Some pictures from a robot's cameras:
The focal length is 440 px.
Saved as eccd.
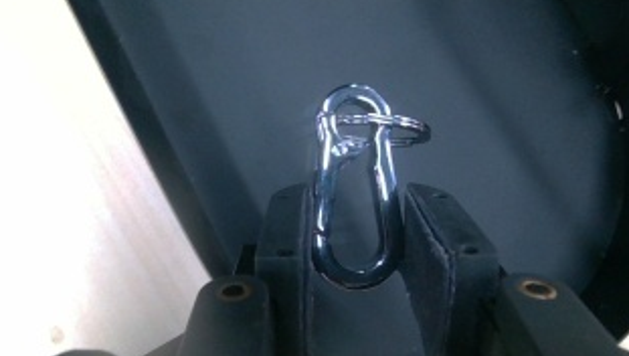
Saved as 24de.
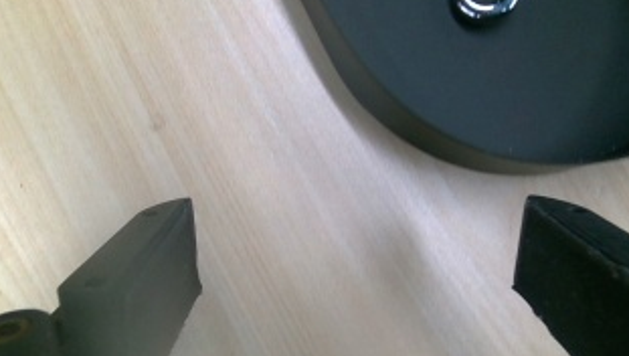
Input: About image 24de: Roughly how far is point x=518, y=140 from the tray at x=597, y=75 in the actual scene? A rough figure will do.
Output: 4 centimetres
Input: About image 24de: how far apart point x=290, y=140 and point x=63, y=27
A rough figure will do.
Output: 9 centimetres
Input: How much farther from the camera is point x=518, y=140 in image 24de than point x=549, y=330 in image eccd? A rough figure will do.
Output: 10 centimetres
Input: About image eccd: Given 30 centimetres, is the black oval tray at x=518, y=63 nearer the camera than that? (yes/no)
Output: Yes
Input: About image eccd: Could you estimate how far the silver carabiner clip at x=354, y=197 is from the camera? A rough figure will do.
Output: 15 centimetres
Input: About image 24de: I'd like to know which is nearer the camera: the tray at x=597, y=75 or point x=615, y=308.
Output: Point x=615, y=308
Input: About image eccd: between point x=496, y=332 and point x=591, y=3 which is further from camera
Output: Point x=591, y=3
